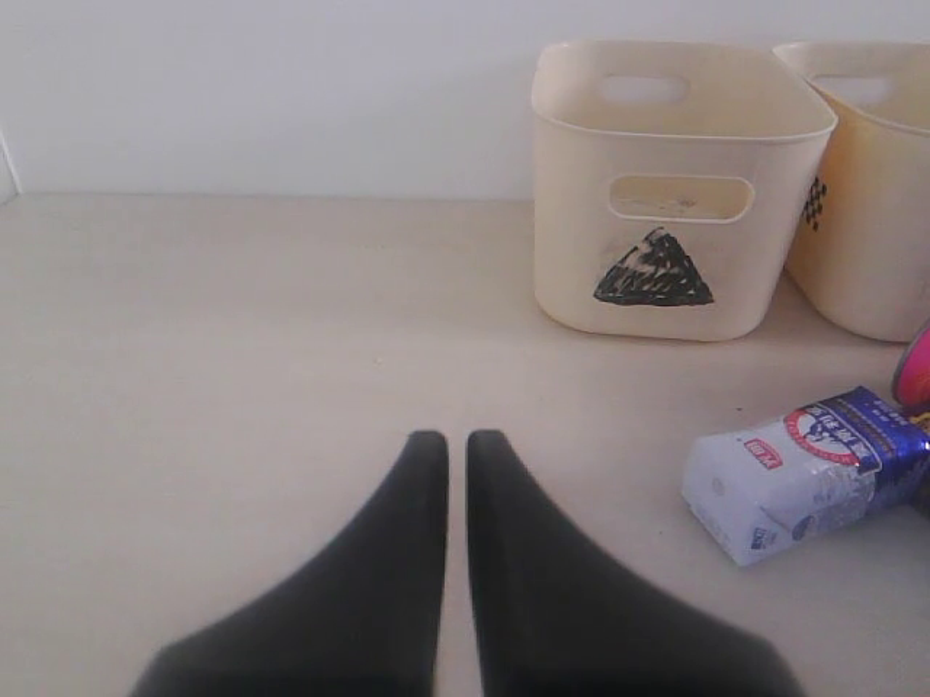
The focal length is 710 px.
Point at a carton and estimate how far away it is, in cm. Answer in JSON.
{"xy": [807, 471], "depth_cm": 32.0}
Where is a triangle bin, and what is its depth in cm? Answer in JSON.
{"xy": [676, 190], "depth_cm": 52.1}
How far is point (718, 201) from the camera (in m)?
0.506
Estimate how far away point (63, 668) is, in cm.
29.0
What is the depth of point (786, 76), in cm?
51.2
